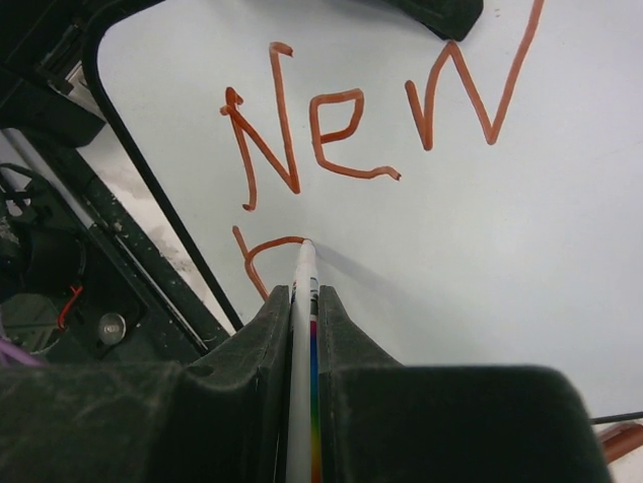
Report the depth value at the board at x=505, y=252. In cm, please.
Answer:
18.5 cm
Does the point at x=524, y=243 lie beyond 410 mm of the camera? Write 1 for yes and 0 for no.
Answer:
0
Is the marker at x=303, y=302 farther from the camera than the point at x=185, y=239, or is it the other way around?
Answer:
the point at x=185, y=239
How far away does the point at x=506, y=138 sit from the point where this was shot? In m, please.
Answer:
0.158 m
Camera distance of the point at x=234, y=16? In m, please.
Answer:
0.141 m
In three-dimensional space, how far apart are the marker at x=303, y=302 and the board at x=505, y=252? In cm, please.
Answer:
10.6 cm
